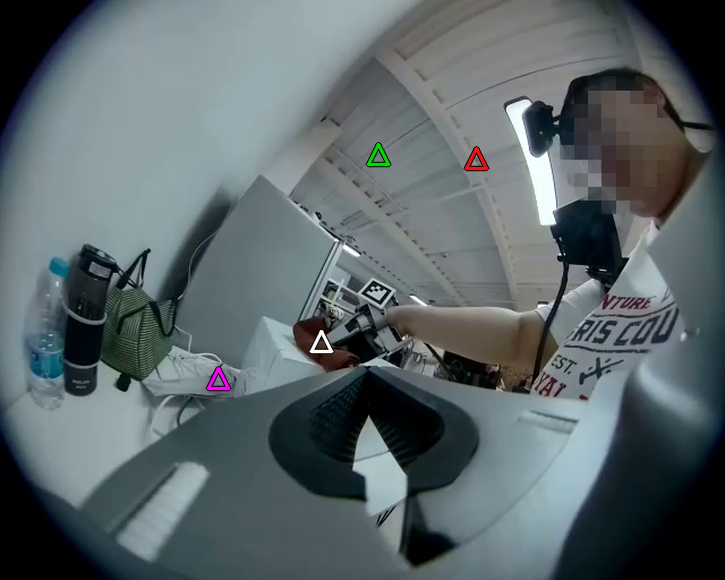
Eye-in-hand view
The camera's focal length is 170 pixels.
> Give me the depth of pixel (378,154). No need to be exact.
6 feet
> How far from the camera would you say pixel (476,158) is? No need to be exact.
4 feet
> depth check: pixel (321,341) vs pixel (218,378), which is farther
pixel (218,378)
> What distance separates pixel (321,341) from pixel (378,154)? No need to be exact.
7 feet
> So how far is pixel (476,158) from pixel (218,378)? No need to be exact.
8 feet
